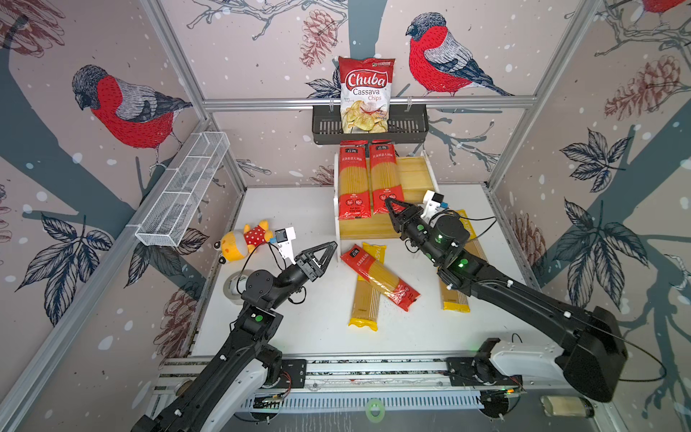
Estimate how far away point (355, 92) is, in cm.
86.6
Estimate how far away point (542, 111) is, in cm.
95.0
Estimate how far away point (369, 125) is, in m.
0.885
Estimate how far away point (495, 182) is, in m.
1.229
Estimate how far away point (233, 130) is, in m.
1.056
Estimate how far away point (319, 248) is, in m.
0.617
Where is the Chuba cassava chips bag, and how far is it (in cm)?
(365, 85), 85.7 cm
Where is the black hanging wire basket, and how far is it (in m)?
(409, 124), 0.958 m
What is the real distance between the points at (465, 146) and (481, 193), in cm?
24.5
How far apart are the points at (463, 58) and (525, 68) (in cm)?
21.5
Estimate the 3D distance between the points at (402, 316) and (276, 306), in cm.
43.5
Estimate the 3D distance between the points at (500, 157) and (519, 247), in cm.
39.5
